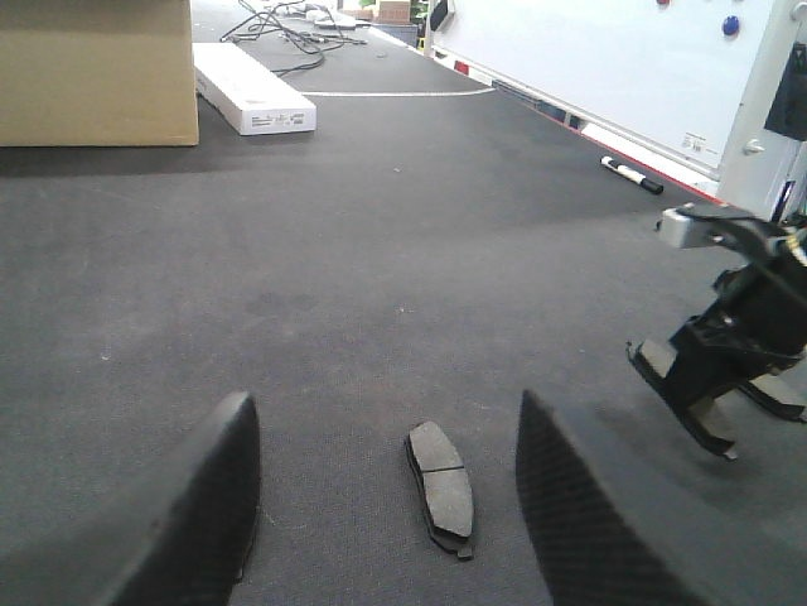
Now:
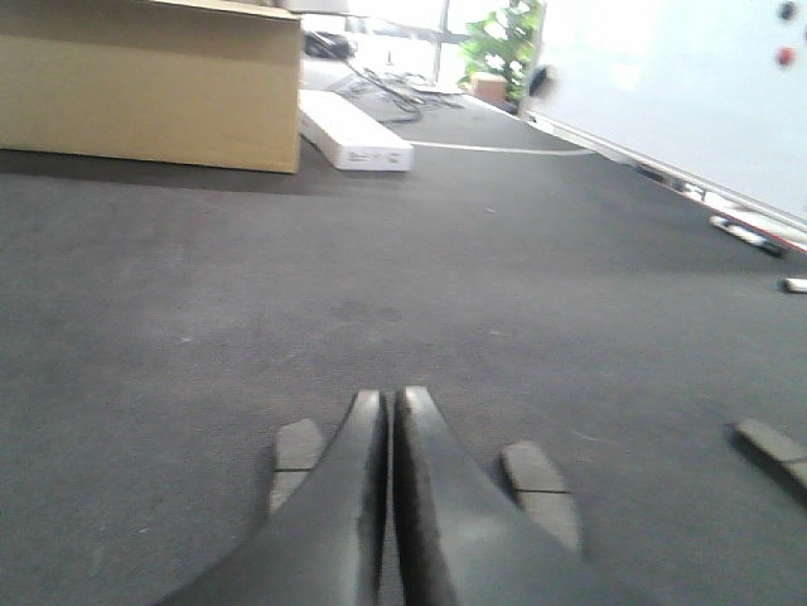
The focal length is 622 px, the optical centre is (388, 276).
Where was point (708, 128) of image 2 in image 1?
[597, 64]
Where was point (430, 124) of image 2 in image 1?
[333, 68]
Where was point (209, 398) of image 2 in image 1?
[135, 418]
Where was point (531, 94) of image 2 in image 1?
[434, 28]
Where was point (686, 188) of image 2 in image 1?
[580, 125]
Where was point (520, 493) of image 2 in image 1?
[424, 474]
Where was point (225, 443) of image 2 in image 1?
[155, 464]
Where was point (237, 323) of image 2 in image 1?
[154, 333]
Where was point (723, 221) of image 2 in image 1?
[610, 160]
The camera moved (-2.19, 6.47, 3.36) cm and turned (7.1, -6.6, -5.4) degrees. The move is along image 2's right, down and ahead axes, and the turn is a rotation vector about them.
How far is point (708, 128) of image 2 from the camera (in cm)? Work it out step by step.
In image 1: (597, 64)
Lens distortion: small
With the camera's turn undone = (597, 64) rotated by (-7.1, 6.6, 5.4) degrees = (688, 163)
Disparity in y = 163 - 128 = 35 px
Pixels from centre = 163 - 276 = -113 px
Depth = (focal length * move down - pixels from centre * move ahead) / disparity = (622 * 6.47 - (-113) * 3.36) / 35 = (4024.34 - (-379.68)) / 35 = 4404.02 / 35 = 125.8 cm
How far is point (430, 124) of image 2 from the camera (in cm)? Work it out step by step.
In image 1: (333, 68)
Lens distortion: small
With the camera's turn undone = (333, 68) rotated by (-7.1, 6.6, 5.4) degrees = (421, 150)
Disparity in y = 150 - 124 = 26 px
Pixels from centre = 150 - 276 = -126 px
Depth = (focal length * move down - pixels from centre * move ahead) / disparity = (622 * 6.47 - (-126) * 3.36) / 26 = (4024.34 - (-423.36)) / 26 = 4447.7 / 26 = 171.1 cm
